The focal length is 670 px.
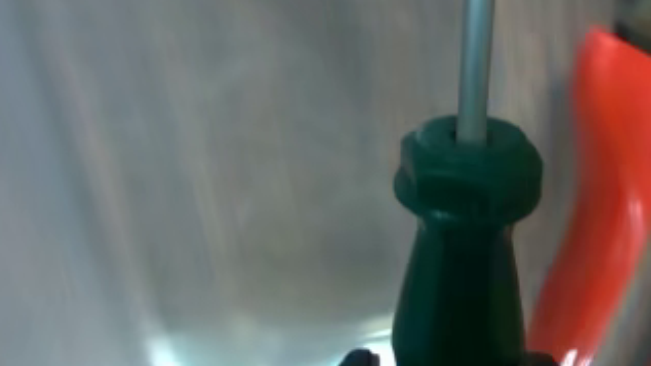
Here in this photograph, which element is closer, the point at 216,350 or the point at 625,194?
the point at 625,194

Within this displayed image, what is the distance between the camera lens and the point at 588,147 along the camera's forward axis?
10.8cm

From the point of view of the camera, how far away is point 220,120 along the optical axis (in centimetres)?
13.9

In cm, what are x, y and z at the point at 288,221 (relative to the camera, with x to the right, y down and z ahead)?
(-0.7, 0.8, 14.6)

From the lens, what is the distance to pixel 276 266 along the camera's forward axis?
0.15m

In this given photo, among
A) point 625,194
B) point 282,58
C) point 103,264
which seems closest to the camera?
point 625,194

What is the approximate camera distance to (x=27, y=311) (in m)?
0.16

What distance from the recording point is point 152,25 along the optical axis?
13.3cm

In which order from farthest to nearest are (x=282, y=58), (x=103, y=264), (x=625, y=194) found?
1. (x=103, y=264)
2. (x=282, y=58)
3. (x=625, y=194)

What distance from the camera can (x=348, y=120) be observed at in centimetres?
13.5

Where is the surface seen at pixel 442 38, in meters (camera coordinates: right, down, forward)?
(0.023, -0.028, 0.126)

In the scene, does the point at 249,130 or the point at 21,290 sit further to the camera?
the point at 21,290

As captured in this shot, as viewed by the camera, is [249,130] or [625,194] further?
[249,130]

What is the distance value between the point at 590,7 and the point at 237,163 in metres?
0.08

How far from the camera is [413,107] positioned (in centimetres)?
13.3

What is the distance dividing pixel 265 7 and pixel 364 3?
0.061ft

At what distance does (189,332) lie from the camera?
0.16m

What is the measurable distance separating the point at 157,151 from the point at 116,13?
0.092 feet

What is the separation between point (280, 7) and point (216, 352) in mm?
80

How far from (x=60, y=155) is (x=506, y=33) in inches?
3.66

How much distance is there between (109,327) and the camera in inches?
6.36

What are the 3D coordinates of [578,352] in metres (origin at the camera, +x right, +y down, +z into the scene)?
(0.048, 0.033, 0.123)
